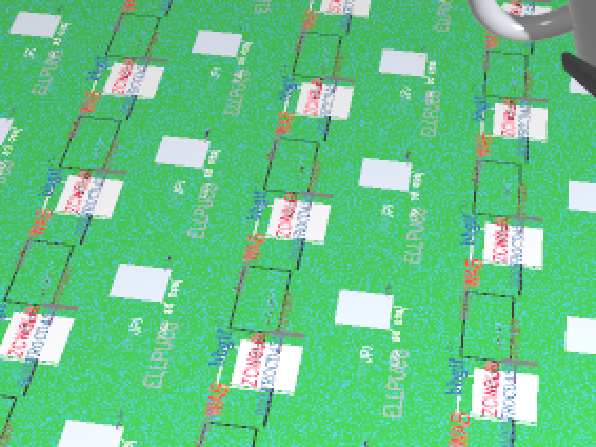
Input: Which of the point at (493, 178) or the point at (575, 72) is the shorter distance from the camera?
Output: the point at (575, 72)
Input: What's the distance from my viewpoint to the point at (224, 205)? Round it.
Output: approx. 1.8 meters
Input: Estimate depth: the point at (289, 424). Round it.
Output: approx. 1.6 meters
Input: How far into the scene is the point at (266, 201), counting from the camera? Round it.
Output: approx. 1.8 meters
